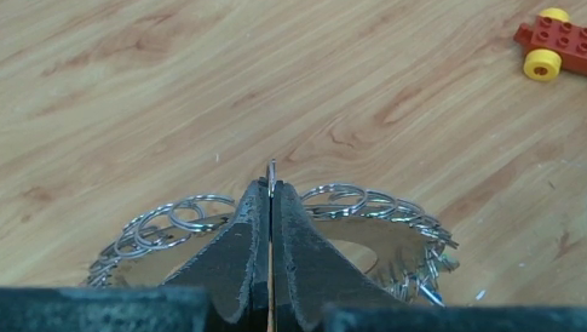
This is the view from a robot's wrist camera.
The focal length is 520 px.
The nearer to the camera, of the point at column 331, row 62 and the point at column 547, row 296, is the point at column 547, row 296.
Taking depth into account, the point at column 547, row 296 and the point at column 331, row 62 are 24.7 cm apart.
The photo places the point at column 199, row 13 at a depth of 48.7 cm.
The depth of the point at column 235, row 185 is 41.2 cm.
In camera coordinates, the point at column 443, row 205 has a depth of 40.2 cm.
